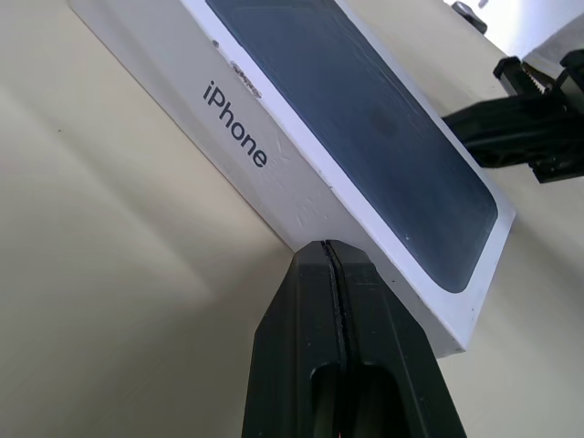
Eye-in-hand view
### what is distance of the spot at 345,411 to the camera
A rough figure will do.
6 cm

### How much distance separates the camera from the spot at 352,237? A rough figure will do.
9 cm

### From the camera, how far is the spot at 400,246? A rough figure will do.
10 cm

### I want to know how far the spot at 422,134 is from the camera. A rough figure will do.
14 cm

